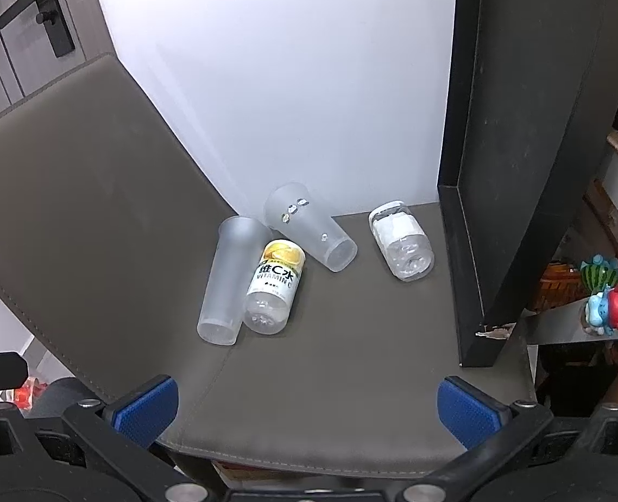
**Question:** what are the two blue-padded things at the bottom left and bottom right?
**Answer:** they look like the fingers of the gripper.

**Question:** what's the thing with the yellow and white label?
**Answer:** it's a small clear plastic bottle.

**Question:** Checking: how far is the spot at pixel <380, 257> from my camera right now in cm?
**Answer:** about 61.9 cm

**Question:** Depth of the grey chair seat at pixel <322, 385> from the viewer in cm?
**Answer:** about 46.4 cm

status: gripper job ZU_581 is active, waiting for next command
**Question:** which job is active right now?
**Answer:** the active job is ZU_581.

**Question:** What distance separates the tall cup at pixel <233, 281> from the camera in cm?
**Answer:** about 57.4 cm

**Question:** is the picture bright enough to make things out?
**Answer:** yes, it's lit well enough to see the objects clearly.

